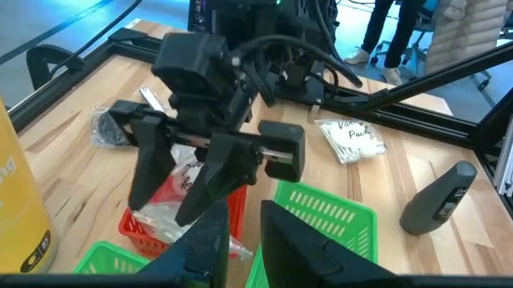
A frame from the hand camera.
Determine how far the end effector tips are from the red basket at x=150, y=246. Answer in a sentence.
The red basket at x=150, y=246 is 19.9 centimeters away.
Determine how far the end effector tips are from the dark grey roll-on bottle at x=430, y=208. Answer in a sentence.
The dark grey roll-on bottle at x=430, y=208 is 34.6 centimeters away.
Determine how far the end effector tips are from the green basket at x=335, y=215. Answer in a sentence.
The green basket at x=335, y=215 is 27.7 centimeters away.
